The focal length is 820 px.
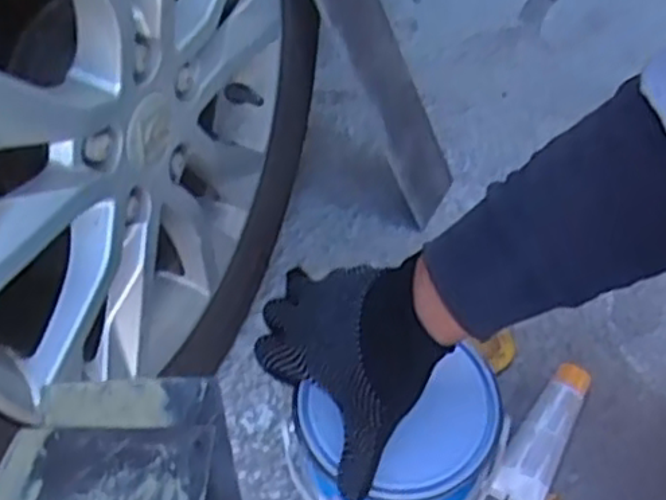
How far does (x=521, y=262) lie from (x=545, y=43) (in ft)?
2.34

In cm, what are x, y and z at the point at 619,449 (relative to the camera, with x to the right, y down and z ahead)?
(25.6, 17.9, 74.0)

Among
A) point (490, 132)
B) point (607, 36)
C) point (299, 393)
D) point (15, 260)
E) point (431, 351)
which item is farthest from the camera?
point (607, 36)

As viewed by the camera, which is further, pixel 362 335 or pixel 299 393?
pixel 299 393

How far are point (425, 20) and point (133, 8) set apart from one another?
665 millimetres

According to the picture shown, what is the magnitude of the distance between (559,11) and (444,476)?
77.0cm

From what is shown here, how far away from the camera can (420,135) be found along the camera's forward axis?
871 mm

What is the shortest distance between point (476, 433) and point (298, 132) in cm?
37.8

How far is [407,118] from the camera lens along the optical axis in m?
0.85

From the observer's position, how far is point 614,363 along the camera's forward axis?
31.30 inches

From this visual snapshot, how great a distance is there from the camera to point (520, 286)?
0.48 m

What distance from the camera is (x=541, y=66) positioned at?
1.08 metres

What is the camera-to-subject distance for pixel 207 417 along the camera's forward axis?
0.40 metres

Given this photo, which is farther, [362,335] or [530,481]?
[530,481]

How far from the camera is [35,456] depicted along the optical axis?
43.4cm

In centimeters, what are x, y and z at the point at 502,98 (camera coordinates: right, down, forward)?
(21.2, -19.0, 104.1)

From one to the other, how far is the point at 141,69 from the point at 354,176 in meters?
0.42

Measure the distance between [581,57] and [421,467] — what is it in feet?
2.28

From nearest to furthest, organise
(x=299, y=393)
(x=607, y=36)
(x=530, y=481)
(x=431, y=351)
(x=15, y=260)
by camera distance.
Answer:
(x=15, y=260), (x=431, y=351), (x=299, y=393), (x=530, y=481), (x=607, y=36)

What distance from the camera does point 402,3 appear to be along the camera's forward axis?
3.781 ft

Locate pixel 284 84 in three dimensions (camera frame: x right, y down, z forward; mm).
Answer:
(-45, -156, 774)

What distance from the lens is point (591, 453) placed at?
0.74 m
